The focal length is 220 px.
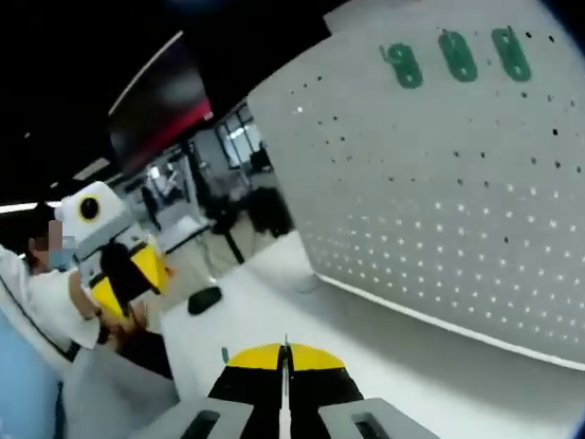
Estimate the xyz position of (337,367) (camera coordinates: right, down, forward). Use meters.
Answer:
(0.019, 0.060, 0.076)

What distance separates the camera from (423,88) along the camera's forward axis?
146 millimetres

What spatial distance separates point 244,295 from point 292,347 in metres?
0.413

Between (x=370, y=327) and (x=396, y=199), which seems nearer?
(x=396, y=199)

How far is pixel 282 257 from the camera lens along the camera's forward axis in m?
0.584

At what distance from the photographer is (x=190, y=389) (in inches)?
10.26

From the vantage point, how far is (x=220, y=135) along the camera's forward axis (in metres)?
5.050

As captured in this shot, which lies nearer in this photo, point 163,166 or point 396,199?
point 396,199

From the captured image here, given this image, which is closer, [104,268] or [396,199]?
[104,268]

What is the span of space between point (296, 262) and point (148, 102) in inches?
29.16

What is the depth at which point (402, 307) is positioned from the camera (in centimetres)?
29.9

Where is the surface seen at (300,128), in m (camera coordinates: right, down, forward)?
(0.012, -0.125, 0.290)

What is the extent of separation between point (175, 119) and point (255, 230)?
8.118 ft

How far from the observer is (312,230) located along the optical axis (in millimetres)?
390

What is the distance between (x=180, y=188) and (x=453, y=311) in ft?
15.345

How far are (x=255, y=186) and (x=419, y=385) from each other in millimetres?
2979

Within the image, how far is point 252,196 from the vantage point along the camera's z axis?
274.3 cm

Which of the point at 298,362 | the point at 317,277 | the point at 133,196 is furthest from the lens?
the point at 133,196

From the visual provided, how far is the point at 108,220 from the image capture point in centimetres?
17.5

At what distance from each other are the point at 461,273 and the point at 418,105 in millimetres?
181

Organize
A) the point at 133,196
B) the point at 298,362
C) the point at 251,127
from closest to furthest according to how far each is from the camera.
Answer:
the point at 298,362 → the point at 133,196 → the point at 251,127

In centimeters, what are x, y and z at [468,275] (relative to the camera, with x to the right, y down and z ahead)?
(19.6, 5.6, 18.7)

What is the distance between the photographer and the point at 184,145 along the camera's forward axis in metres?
0.761
